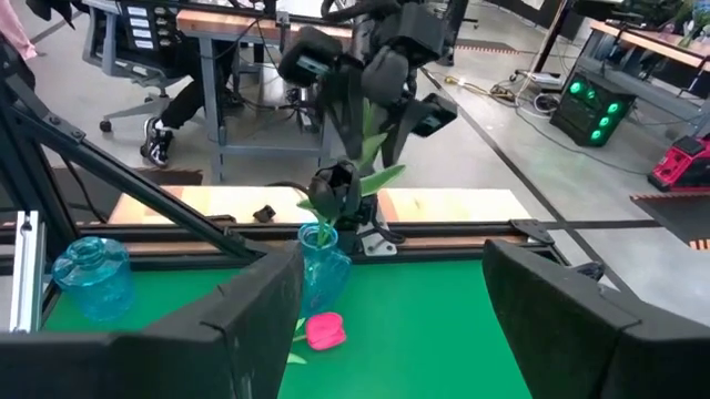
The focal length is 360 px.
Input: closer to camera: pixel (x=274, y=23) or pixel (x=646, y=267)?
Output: pixel (x=274, y=23)
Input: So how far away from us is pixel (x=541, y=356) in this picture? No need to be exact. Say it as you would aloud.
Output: eight centimetres
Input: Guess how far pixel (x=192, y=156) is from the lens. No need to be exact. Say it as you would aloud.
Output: two hundred seven centimetres
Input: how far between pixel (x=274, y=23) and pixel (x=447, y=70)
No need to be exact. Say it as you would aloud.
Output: three hundred six centimetres
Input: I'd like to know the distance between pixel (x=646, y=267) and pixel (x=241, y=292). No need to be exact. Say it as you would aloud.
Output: two hundred forty-seven centimetres
